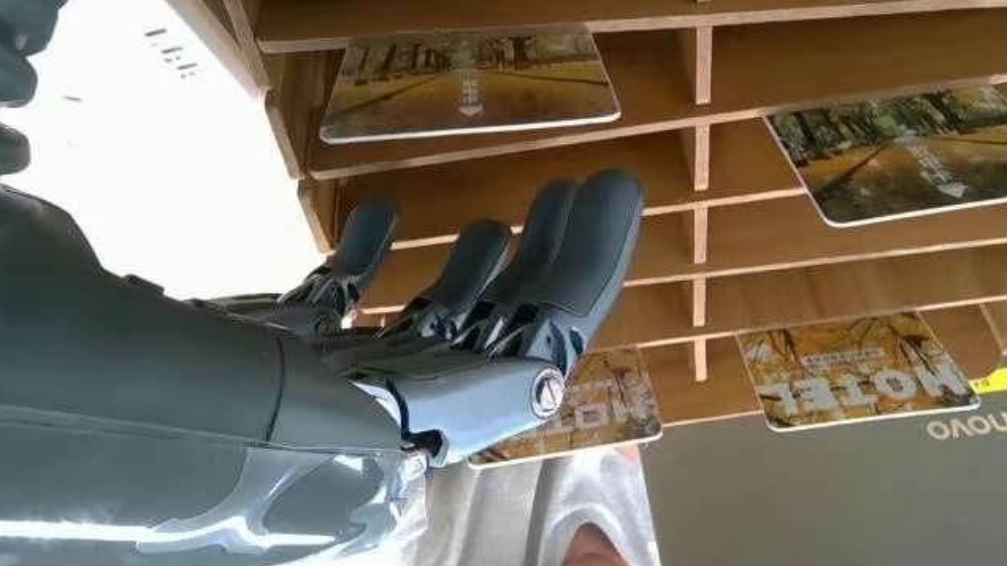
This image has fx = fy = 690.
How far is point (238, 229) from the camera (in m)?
0.350
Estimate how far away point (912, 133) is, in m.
0.150
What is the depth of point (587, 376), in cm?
20.4
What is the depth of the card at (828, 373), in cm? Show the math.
Real size ≈ 5.3 cm
Edges: (752, 382), (951, 359)
Size in pixels = √((951 - 752)² + (382 - 359)²) = 200 px
Distance = focal length · real size / size in pixels = 690 · 5.3 / 200 = 18.3 cm
